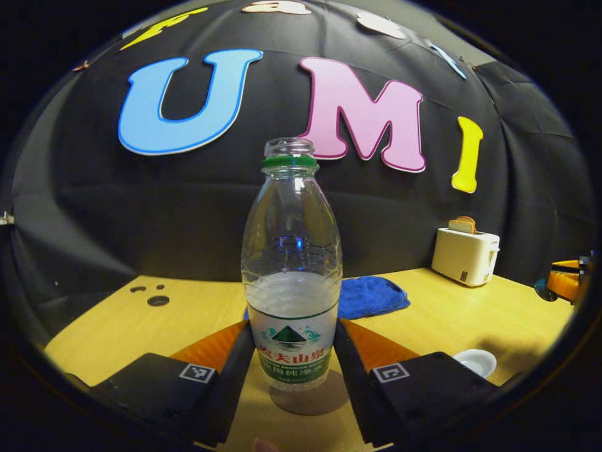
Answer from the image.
Identify the one closer to the camera: the tabletop at (452, 307) or the bottle at (292, 270).
=> That would be the bottle.
How far is the surface at (414, 303) from where the picture was taken?
=> Maybe 37.4 cm.
Tell me the distance from the viewpoint to the surface at (322, 218).
=> About 10.2 cm from the camera.
How far are the tabletop at (452, 307) and the bottle at (292, 270) from each other?
=> ~45.3 cm
From where this photo was taken, how far away is the surface at (290, 263)?
=> The depth is 9.5 cm.
